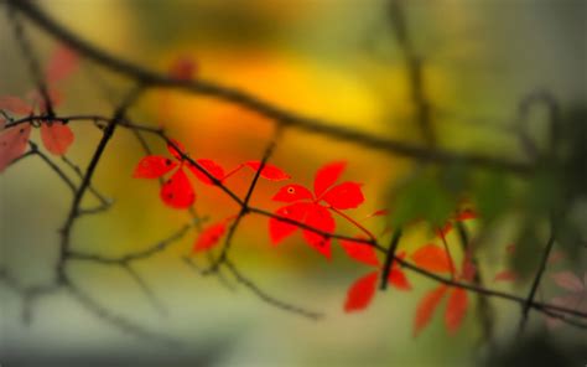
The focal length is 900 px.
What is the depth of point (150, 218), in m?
0.67
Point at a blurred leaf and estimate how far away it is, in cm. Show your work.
Pixel: (422, 202)
Endpoints: (390, 206), (452, 198)
Size in the image = sqrt((452 - 390)^2 + (206 - 198)^2) = 63 px
Actual size ≈ 4.1 cm
Depth = focal length * actual size / size in the image = 900 * 4.1 / 63 = 58.6 cm
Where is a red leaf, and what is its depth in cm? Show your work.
Pixel: (318, 223)
Endpoints: (313, 203), (325, 256)
Size in the image = sqrt((325 - 313)^2 + (256 - 203)^2) = 54 px
Actual size ≈ 3.8 cm
Depth = focal length * actual size / size in the image = 900 * 3.8 / 54 = 63.3 cm
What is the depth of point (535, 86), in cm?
65.3
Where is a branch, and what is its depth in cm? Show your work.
Pixel: (538, 278)
Endpoints: (519, 334), (554, 220)
Size in the image = sqrt((554 - 519)^2 + (334 - 220)^2) = 119 px
Actual size ≈ 8.5 cm
Depth = focal length * actual size / size in the image = 900 * 8.5 / 119 = 64.3 cm
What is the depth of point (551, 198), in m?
0.57
